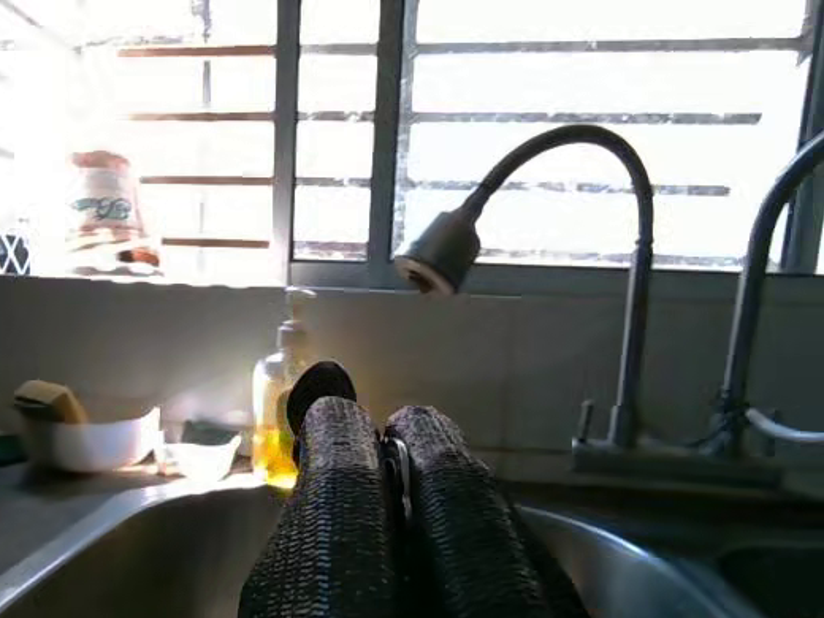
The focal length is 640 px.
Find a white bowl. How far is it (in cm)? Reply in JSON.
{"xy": [76, 447], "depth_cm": 62.0}
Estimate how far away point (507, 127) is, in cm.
73.0
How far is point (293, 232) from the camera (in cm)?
77.9
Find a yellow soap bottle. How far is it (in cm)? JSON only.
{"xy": [274, 376], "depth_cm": 64.0}
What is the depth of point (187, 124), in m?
1.008
